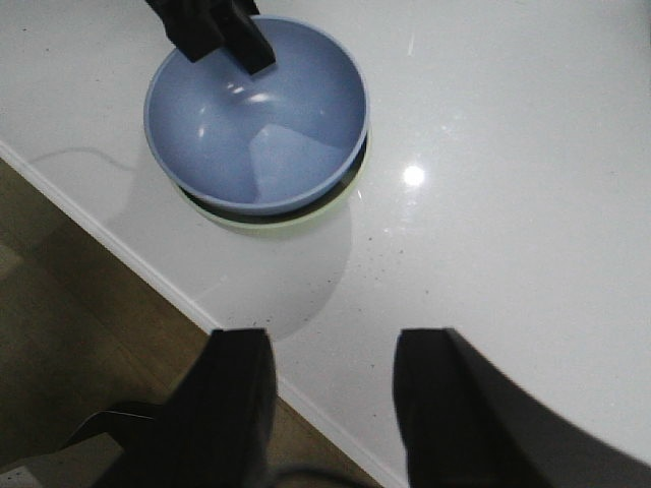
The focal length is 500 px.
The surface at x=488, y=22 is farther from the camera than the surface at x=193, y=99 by 10.9 cm.
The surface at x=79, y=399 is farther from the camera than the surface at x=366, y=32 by 59.8 cm.
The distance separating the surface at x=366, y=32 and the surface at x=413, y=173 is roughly 15.1 cm.
